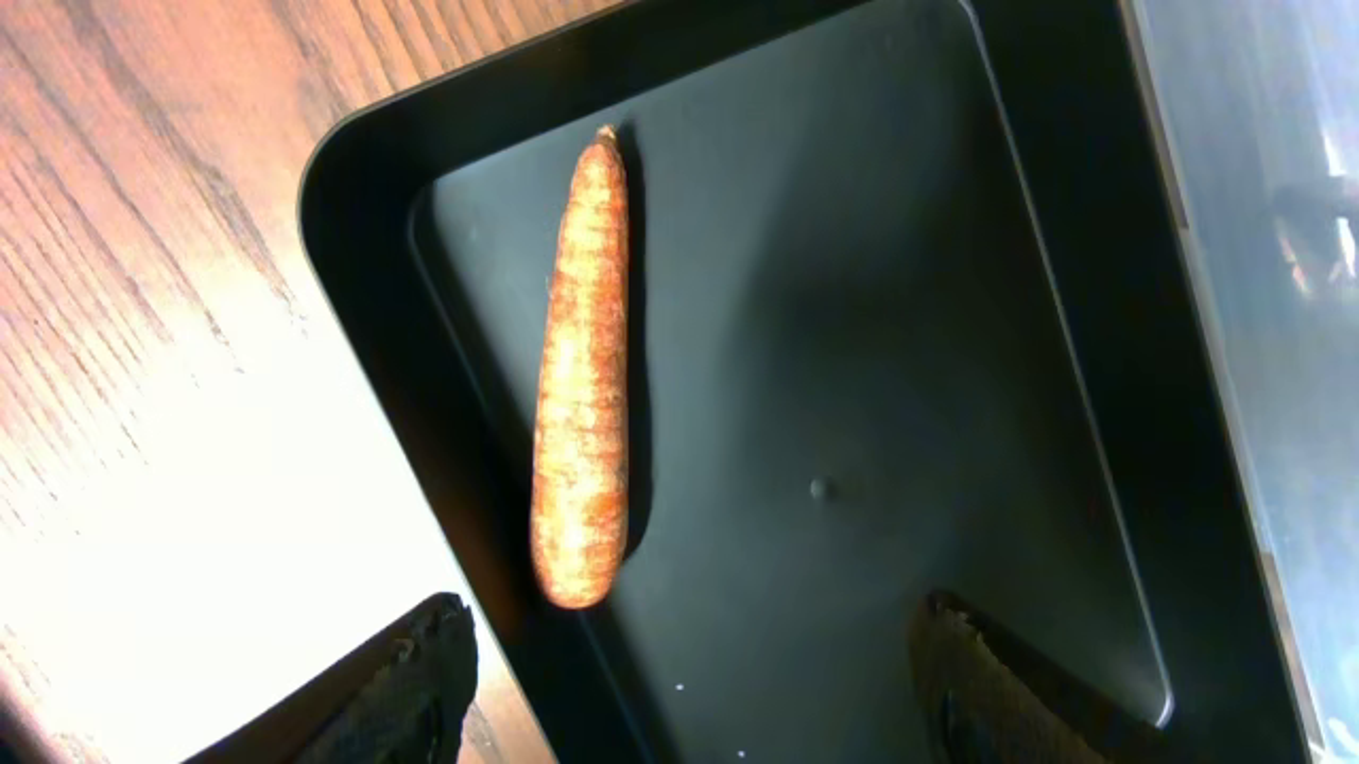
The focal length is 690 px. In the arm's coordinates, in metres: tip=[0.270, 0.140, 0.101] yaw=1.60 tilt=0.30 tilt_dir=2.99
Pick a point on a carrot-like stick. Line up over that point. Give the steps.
Carrot-like stick: pixel (578, 523)
Spot straight below the gripper: (660, 435)
Error right in the picture ≈ -0.023 m
Error up in the picture ≈ -0.018 m
Picture right, in the arm's axes = (cos(yaw), sin(yaw)) = (cos(1.60), sin(1.60)) = (-0.029, 1.000)
Picture up, in the arm's axes = (-sin(yaw), cos(yaw)) = (-1.000, -0.029)
Move = error right × picture right + error up × picture up = -0.023 × (-0.029, 1.000) + (-0.018) × (-1.000, -0.029) = (0.019, -0.022) m
Target = tip + move = (0.270, 0.140) + (0.019, -0.022) = (0.289, 0.118) m
Length of the move = √(0.019² + (-0.022)²) = 0.029 m
Lined up to begin with (within 0.02 m)? 0.029 ≥ 0.02, so no
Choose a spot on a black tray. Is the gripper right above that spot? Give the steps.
Black tray: pixel (852, 349)
Spot straight below the gripper: (660, 435)
Error right in the picture ≈ 0.056 m
Error up in the picture ≈ 0.026 m
Picture right, in the arm's axes = (cos(yaw), sin(yaw)) = (cos(1.60), sin(1.60)) = (-0.029, 1.000)
Picture up, in the arm's axes = (-sin(yaw), cos(yaw)) = (-1.000, -0.029)
Move = error right × picture right + error up × picture up = 0.056 × (-0.029, 1.000) + 0.026 × (-1.000, -0.029) = (-0.028, 0.055) m
Target = tip + move = (0.270, 0.140) + (-0.028, 0.055) = (0.242, 0.195) m
Length of the move = √((-0.028)² + 0.055²) = 0.062 m
Lined up (within 0.02 m)? 0.062 ≥ 0.02, so no
